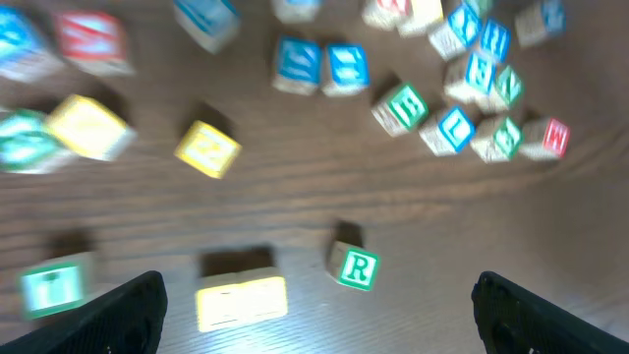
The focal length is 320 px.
Discarding the one that sits lower in the picture, which of the blue block @ <300, 52> or the wooden block @ <208, 150> is kept? Answer in JSON.
Answer: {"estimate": "the blue block"}
Would the wooden block @ <208, 150> appear on the left or right if this photo were shown unmirrored? Answer in JSON.
Answer: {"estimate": "left"}
If objects were handed over in order from the top of the image to the bottom, which of the wooden block @ <208, 150> or the blue block @ <300, 52> would be handed over last? Answer in JSON.
Answer: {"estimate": "the wooden block"}
